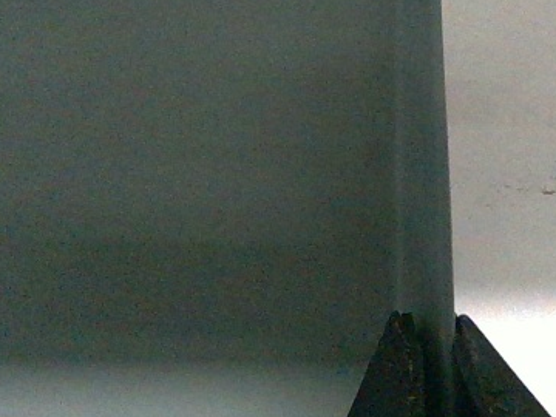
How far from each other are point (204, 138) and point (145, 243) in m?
0.026

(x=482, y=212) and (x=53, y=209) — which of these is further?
(x=482, y=212)

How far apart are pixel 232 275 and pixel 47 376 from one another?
3.6 cm

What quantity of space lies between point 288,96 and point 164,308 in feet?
0.171

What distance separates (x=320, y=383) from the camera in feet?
0.341

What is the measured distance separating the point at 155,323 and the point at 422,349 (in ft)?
0.165

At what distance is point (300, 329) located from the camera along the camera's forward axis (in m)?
0.110

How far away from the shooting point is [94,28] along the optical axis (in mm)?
159

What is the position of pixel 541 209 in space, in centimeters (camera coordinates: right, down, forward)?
(8.4, 0.0, 18.9)

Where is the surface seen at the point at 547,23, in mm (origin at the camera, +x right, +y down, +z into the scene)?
(105, -72, 227)

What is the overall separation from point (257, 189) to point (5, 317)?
5.3cm

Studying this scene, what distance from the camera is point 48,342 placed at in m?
0.120

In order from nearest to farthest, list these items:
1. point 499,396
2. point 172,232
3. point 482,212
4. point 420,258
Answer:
point 499,396 → point 420,258 → point 172,232 → point 482,212

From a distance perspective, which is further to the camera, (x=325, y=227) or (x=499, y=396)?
(x=325, y=227)

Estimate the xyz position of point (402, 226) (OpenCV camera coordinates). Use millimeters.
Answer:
(24, 3, 116)

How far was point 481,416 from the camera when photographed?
0.072m

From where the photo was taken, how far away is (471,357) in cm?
8.2

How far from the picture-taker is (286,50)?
0.143 meters

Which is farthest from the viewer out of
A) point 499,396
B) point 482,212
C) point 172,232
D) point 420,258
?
point 482,212

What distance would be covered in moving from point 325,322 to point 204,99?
5.9 cm

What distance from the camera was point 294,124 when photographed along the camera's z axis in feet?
0.433

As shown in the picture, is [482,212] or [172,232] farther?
[482,212]

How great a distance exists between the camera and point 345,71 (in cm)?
13.7
